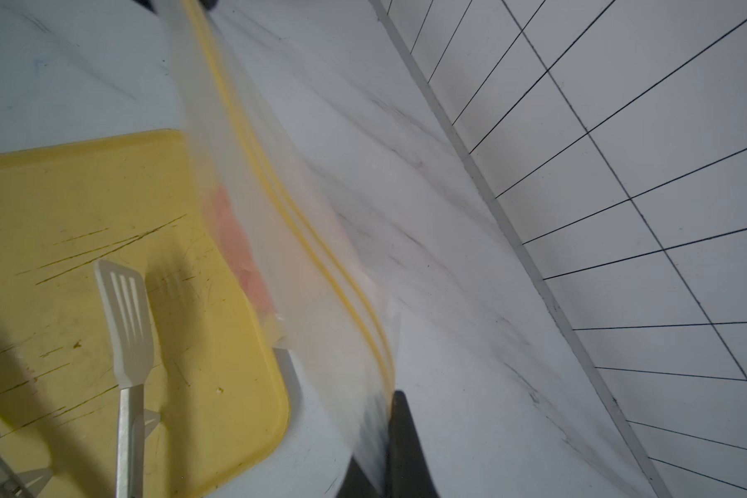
fingertips—the yellow tray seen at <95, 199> distance? Measure in centimeters.
32.5 cm

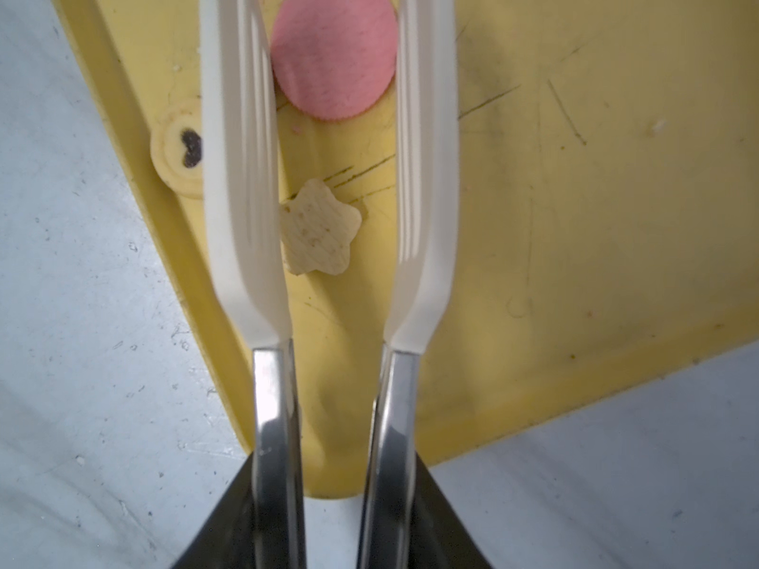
fingertips—the tray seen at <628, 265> distance? Measure in centimeters.
12.2 cm

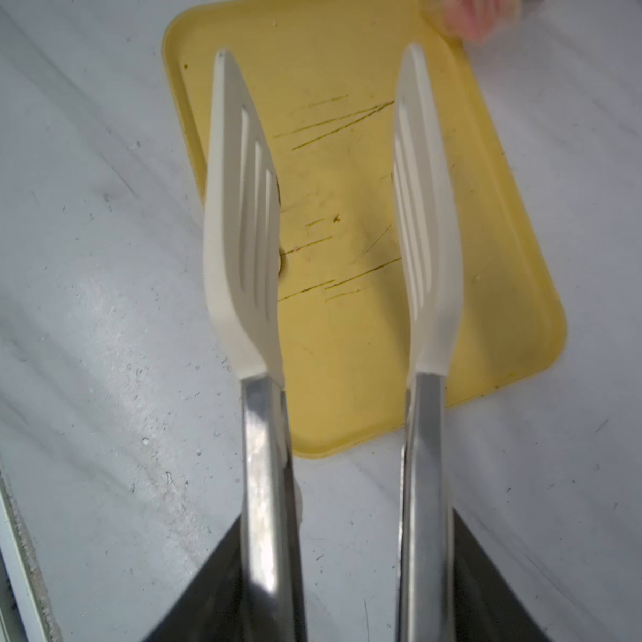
fingertips—the yellow tray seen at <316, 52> distance? Measure in centimeters.
30.2 cm

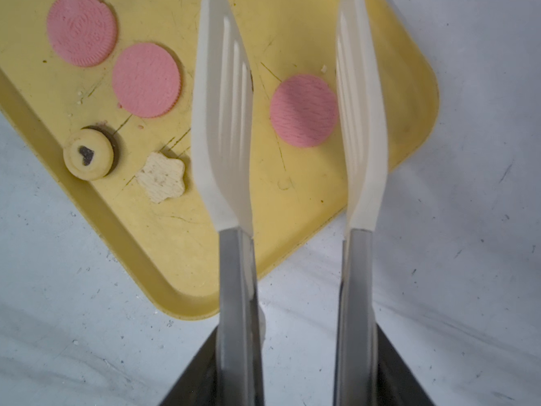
fingertips—the pink cookie seen at <81, 20> distance? Measure in centimeters.
21.1 cm

